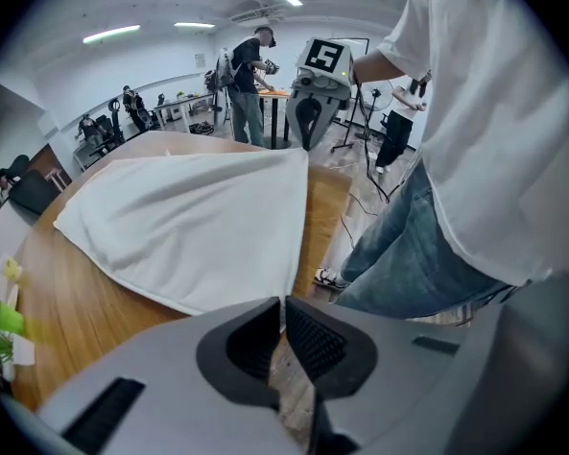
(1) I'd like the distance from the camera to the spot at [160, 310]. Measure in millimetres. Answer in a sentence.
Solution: Seen from the camera, the spot at [160, 310] lies at a depth of 104 mm.
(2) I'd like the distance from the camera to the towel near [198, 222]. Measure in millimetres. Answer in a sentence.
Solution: Seen from the camera, the towel near [198, 222] lies at a depth of 168 mm.
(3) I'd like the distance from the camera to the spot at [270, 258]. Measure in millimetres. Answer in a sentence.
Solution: Seen from the camera, the spot at [270, 258] lies at a depth of 144 mm.
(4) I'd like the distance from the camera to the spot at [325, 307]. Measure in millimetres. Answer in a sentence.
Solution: Seen from the camera, the spot at [325, 307] lies at a depth of 86 mm.
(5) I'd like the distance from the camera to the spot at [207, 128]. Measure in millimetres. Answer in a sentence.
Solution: Seen from the camera, the spot at [207, 128] lies at a depth of 2402 mm.
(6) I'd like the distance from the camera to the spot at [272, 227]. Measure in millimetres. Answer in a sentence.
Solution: Seen from the camera, the spot at [272, 227] lies at a depth of 164 mm.
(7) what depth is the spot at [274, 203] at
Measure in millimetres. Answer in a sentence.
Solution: In this image, the depth of the spot at [274, 203] is roughly 190 mm.
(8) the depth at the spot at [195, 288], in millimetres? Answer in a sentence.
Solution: The distance between the camera and the spot at [195, 288] comes out to 122 mm.
